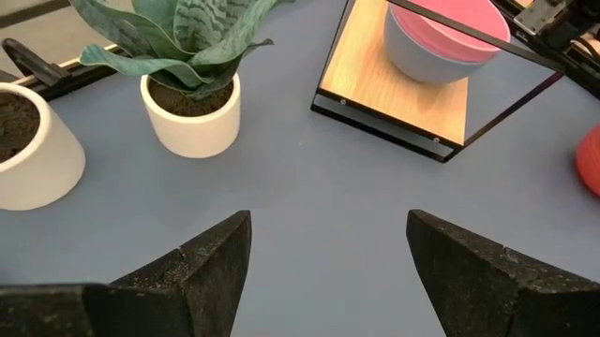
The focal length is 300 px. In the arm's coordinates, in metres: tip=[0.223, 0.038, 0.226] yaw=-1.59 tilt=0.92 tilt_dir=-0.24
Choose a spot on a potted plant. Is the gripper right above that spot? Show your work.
Potted plant: at (42, 157)
Spot straight below the gripper: (251, 302)
Offset right in the image ≈ -0.189 m
Offset up in the image ≈ 0.096 m
Image right, in the arm's axes = (cos(yaw), sin(yaw)) = (cos(-1.59), sin(-1.59)) = (-0.019, -1.000)
Image up, in the arm's axes = (-sin(yaw), cos(yaw)) = (1.000, -0.019)
Move = offset right · image right + offset up · image up = -0.189 · (-0.019, -1.000) + 0.096 · (1.000, -0.019) = (0.100, 0.187) m
Target = tip + move = (0.223, 0.038) + (0.100, 0.187) = (0.323, 0.225) m
Distance to move = √(0.100² + 0.187²) = 0.212 m
Lined up (within 0.02 m)? 0.212 ≥ 0.02, so no
